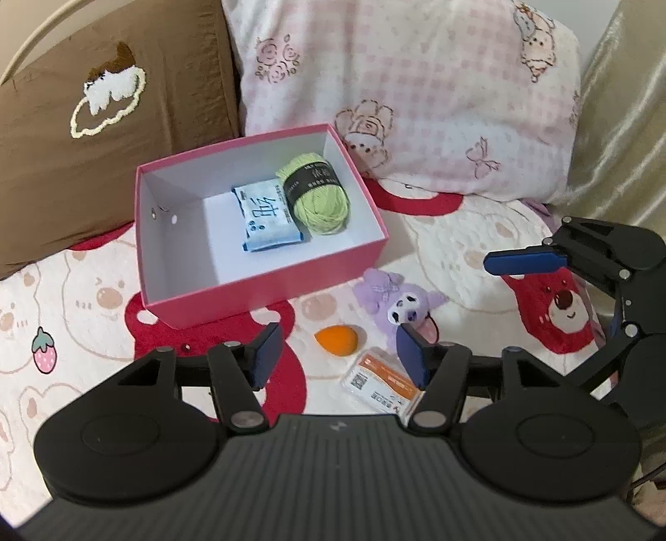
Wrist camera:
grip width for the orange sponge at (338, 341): 0.05 m
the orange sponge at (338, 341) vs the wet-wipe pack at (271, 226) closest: the orange sponge
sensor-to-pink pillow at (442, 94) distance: 0.42 m
